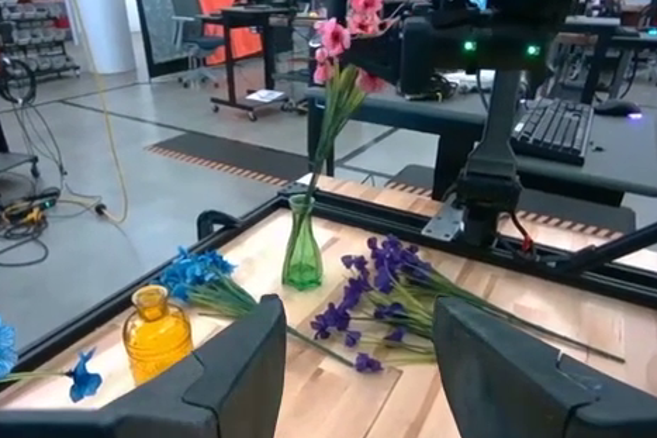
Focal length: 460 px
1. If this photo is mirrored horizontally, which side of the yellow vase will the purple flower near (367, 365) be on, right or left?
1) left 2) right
1) left
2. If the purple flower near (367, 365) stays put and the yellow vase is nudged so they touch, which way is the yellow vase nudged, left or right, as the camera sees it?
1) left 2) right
2) right
